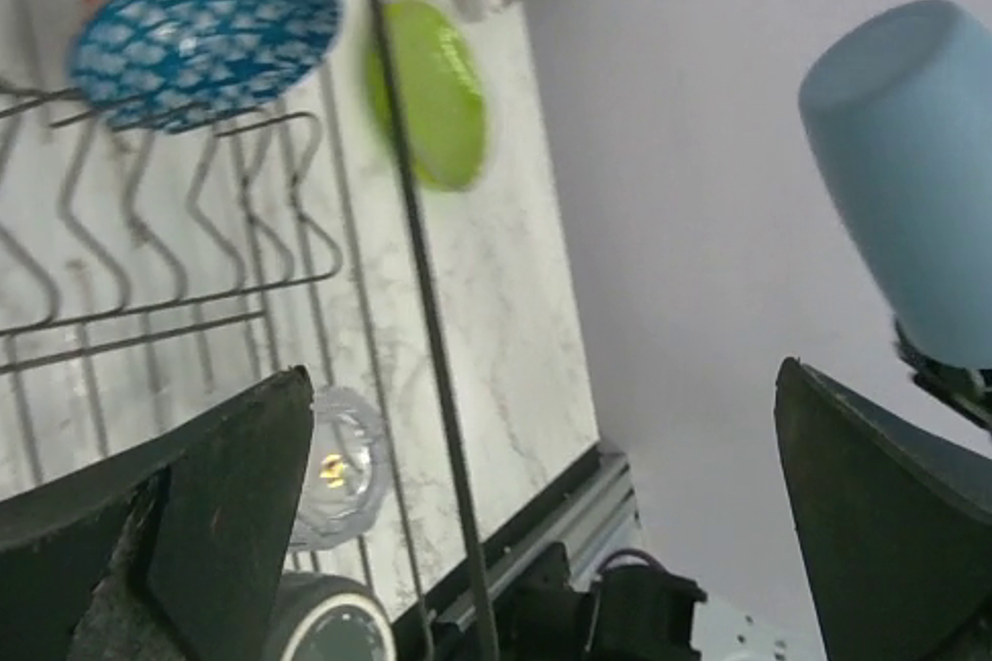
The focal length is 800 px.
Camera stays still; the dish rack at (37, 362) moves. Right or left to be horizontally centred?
right
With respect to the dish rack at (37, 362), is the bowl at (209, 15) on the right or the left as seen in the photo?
right
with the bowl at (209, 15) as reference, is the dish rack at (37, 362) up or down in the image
down
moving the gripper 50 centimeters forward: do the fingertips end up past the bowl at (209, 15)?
yes
